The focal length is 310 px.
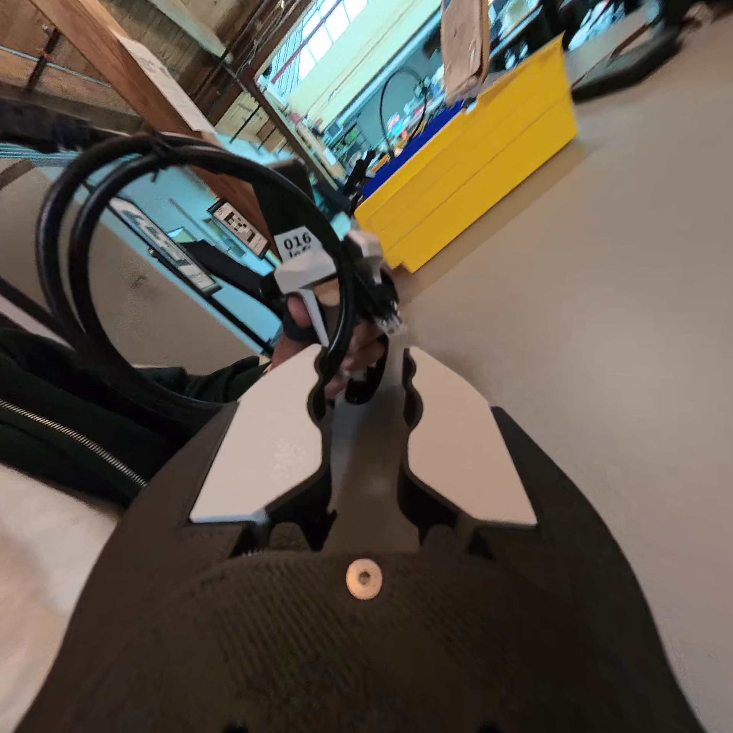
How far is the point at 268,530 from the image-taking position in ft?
0.21

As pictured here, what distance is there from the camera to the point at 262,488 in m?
0.07

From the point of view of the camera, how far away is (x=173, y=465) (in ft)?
0.24

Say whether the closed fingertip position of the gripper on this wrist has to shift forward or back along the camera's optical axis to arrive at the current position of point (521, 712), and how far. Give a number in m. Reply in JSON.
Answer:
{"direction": "back", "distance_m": 0.107}

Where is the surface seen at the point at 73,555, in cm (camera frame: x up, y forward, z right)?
(-13.6, 22.2, -21.1)

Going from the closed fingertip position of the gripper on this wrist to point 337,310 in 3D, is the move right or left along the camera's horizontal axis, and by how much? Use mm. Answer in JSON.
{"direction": "left", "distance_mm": 20}

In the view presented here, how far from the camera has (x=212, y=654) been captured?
0.138 feet

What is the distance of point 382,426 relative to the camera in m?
0.26

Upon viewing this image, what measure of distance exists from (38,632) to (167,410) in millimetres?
196

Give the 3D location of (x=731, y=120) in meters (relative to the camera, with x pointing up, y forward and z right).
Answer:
(0.182, 0.228, 0.270)

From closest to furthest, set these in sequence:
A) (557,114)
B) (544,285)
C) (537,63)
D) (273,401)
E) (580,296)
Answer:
1. (273,401)
2. (580,296)
3. (544,285)
4. (537,63)
5. (557,114)

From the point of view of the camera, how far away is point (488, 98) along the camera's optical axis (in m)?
0.50

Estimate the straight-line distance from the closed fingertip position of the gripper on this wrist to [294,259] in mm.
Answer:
66

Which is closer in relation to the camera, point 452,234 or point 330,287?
point 330,287

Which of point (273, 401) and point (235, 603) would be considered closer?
point (235, 603)

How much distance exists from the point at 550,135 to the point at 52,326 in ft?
3.03

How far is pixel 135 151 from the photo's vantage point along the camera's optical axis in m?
0.12

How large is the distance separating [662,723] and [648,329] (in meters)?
0.18

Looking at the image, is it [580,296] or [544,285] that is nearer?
[580,296]

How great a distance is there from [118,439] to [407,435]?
0.924 ft

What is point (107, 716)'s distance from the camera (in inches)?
1.47

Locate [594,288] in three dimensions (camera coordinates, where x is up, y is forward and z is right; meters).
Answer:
(0.053, 0.206, 0.153)

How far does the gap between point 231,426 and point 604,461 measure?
153 mm

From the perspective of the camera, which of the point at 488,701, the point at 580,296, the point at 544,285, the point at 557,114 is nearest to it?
the point at 488,701

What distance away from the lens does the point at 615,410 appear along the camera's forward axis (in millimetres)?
146

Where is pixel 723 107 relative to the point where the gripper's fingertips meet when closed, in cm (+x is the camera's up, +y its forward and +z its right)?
(19.8, 9.8, 28.3)

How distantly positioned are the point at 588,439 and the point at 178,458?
0.17 m
